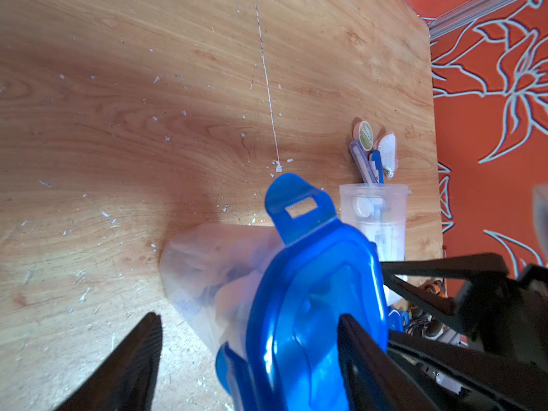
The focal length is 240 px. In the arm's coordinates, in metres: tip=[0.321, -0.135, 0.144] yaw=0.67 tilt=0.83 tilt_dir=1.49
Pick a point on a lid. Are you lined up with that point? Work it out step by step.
Lid: at (295, 377)
Where the gripper would land if lowered straight down: (252, 326)
Offset right in the picture ~ 0.010 m
Offset up in the picture ~ -0.015 m
Picture right, in the arm's axes = (cos(yaw), sin(yaw)) = (cos(0.67), sin(0.67)) = (0.784, 0.621)
Picture up, in the arm's axes = (-sin(yaw), cos(yaw)) = (-0.621, 0.784)
Move = offset right * picture right + offset up * picture up = 0.010 * (0.784, 0.621) + (-0.015) * (-0.621, 0.784) = (0.017, -0.006) m
Target = tip + move = (0.321, -0.135) + (0.017, -0.006) = (0.338, -0.141) m
Length of the move = sqrt(0.017**2 + (-0.006)**2) = 0.018 m
Lined up (within 0.02 m)? 0.018 < 0.02, so yes
